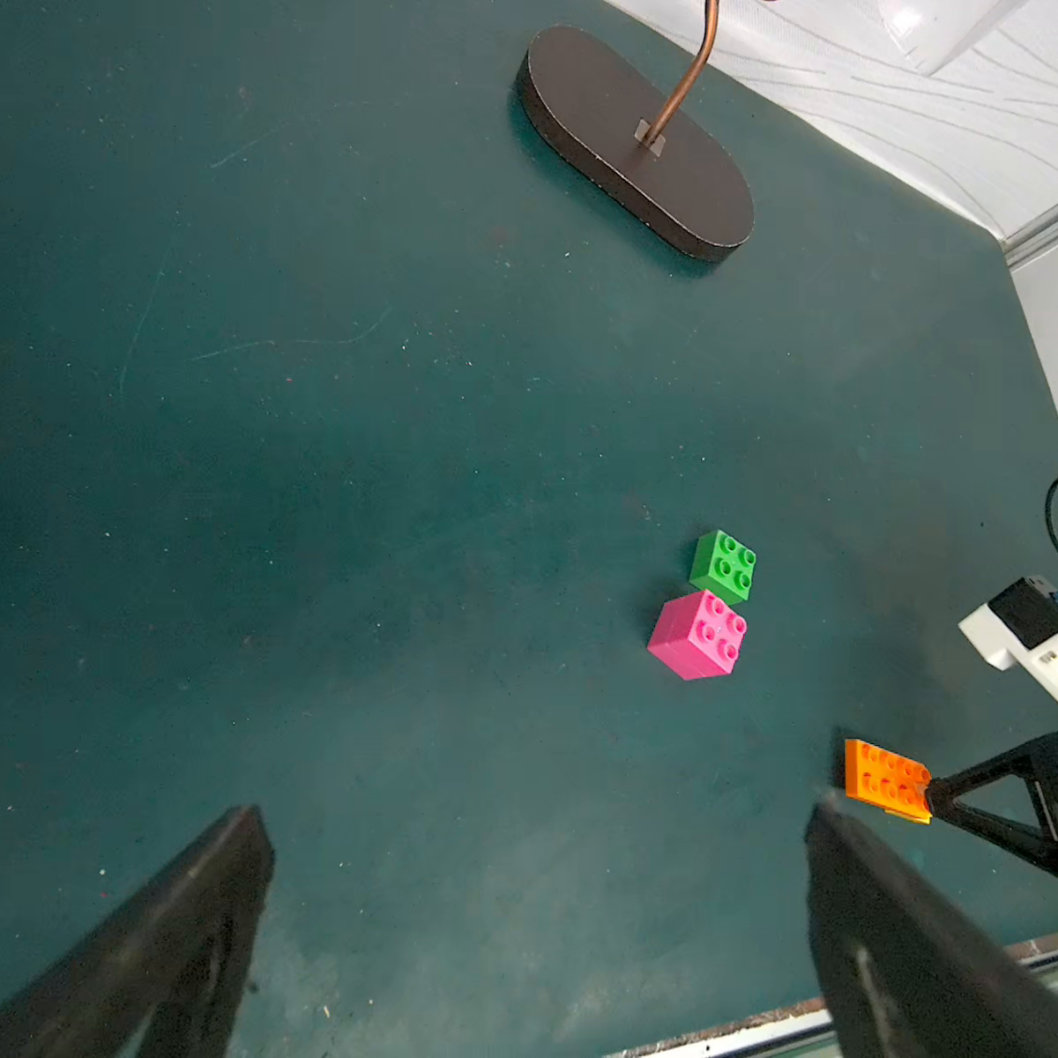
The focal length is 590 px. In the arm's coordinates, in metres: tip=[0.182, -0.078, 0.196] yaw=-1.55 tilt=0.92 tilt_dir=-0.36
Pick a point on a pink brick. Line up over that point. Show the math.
Pink brick: pixel (698, 634)
Where the gripper would land: (350, 789)
Gap right in the picture ≈ 0.162 m
Gap up in the picture ≈ 0.068 m
Picture right, in the arm's axes = (cos(yaw), sin(yaw)) = (cos(-1.55), sin(-1.55)) = (0.021, -1.000)
Picture up, in the arm's axes = (-sin(yaw), cos(yaw)) = (1.000, 0.021)
Move = gap right × picture right + gap up × picture up = 0.162 × (0.021, -1.000) + 0.068 × (1.000, 0.021) = (0.071, -0.161) m
Target = tip + move = (0.182, -0.078) + (0.071, -0.161) = (0.253, -0.239) m
Distance to move = √(0.071² + (-0.161)²) = 0.176 m
Lined up before the move (within 0.02 m)? 0.176 ≥ 0.02, so no
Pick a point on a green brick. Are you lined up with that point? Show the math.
Green brick: pixel (723, 564)
Where the gripper would land: (350, 789)
Gap right in the picture ≈ 0.201 m
Gap up in the picture ≈ 0.113 m
Picture right, in the arm's axes = (cos(yaw), sin(yaw)) = (cos(-1.55), sin(-1.55)) = (0.021, -1.000)
Picture up, in the arm's axes = (-sin(yaw), cos(yaw)) = (1.000, 0.021)
Move = gap right × picture right + gap up × picture up = 0.201 × (0.021, -1.000) + 0.113 × (1.000, 0.021) = (0.117, -0.199) m
Target = tip + move = (0.182, -0.078) + (0.117, -0.199) = (0.299, -0.277) m
Distance to move = √(0.117² + (-0.199)²) = 0.231 m
Lined up (within 0.02 m)? 0.231 ≥ 0.02, so no
